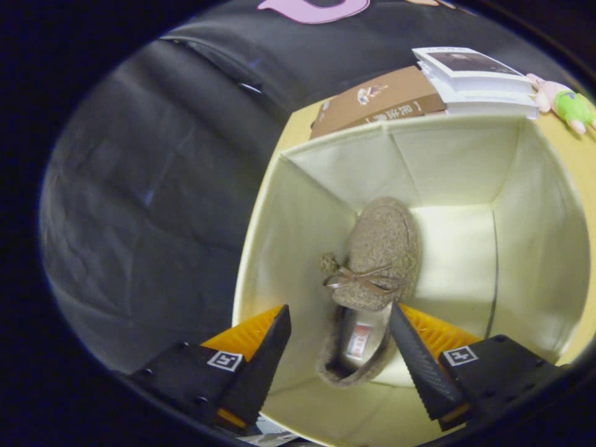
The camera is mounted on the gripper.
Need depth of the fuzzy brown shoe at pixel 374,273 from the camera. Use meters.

0.160 meters

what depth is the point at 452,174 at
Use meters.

0.129 meters

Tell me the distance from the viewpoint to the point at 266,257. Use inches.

6.2 inches

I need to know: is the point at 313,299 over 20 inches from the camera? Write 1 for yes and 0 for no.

0

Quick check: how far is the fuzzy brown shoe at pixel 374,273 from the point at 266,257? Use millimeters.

91 millimeters

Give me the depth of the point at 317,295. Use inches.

7.6 inches

